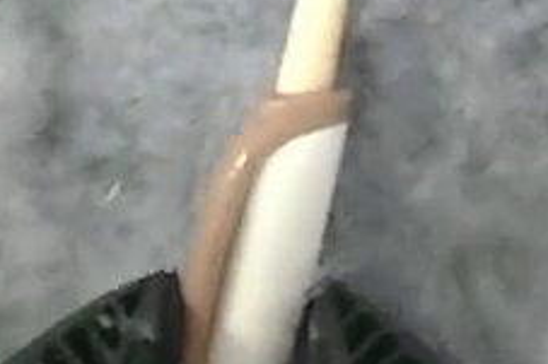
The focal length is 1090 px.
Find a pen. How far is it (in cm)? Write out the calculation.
Pixel: (298, 160)
Edge pixels: (186, 340), (287, 362)
Apparent size = √((287 − 186)² + (362 − 340)²) = 103 px
Physical size ≈ 1.2 cm
Depth = focal length × physical size ÷ apparent size = 1090 × 1.2 ÷ 103 = 12.7 cm
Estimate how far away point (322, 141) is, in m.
0.124
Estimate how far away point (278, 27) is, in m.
0.128
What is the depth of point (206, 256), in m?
0.128
